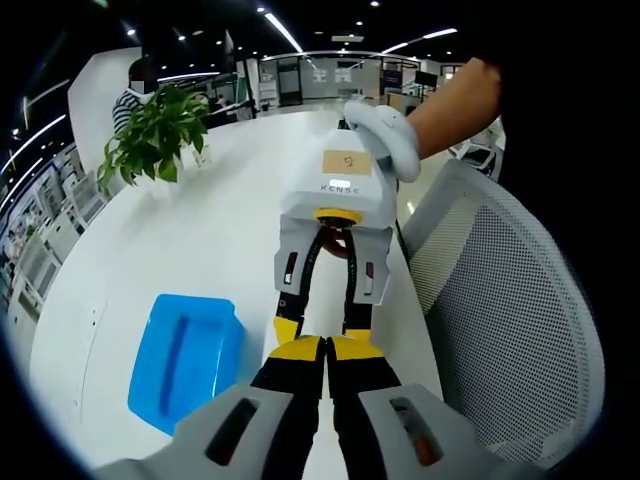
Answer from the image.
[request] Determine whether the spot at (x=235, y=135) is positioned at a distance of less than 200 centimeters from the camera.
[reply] yes
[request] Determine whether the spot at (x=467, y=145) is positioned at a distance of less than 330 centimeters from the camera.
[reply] yes
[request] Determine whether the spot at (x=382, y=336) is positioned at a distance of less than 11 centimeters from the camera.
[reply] no
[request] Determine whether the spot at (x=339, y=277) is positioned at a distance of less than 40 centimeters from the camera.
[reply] yes
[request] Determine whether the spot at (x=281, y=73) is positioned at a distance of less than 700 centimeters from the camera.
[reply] yes
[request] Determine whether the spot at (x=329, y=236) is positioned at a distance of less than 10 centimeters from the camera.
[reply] no
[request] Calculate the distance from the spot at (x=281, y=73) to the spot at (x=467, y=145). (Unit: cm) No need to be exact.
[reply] I'd say 535 centimeters.
